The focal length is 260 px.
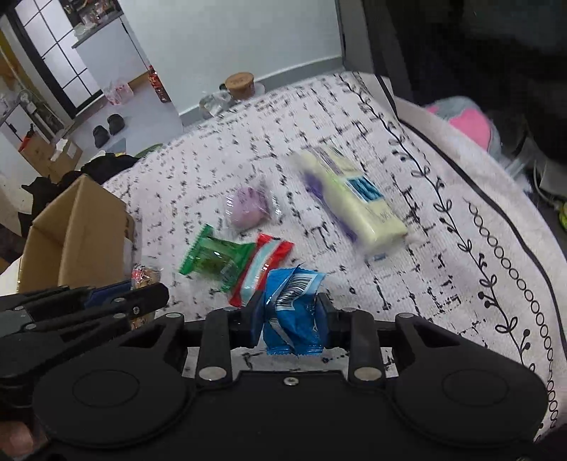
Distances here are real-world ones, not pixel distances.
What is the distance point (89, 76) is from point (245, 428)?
3.298 meters

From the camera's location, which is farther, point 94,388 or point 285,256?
point 285,256

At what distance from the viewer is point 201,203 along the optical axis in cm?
28.4

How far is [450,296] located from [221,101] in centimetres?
116.8

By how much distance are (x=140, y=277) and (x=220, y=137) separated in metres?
0.229

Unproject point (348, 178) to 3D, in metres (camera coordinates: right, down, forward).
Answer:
(0.048, -0.046, 0.218)

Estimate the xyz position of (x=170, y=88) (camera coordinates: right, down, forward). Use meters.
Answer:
(-0.598, -0.718, 1.080)

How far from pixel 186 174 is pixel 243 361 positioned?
0.789ft

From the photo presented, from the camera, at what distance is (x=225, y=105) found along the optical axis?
1.059 meters

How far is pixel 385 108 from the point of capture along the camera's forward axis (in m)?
0.299

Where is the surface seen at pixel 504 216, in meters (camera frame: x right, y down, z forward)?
(0.189, -0.015, 0.179)

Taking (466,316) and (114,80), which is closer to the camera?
(466,316)

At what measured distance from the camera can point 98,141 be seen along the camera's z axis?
1391 millimetres

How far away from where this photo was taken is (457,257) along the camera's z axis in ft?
0.589

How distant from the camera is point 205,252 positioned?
0.221 meters

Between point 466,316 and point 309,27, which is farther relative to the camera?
point 309,27

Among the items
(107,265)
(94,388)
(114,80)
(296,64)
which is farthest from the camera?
(114,80)

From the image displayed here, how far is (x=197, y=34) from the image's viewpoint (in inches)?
35.24

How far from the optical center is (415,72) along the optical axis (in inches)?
8.97

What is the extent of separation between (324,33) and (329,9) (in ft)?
0.479

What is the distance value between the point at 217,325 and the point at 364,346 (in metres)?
0.047

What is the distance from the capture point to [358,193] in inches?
8.16

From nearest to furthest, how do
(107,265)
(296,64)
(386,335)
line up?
(386,335) → (107,265) → (296,64)
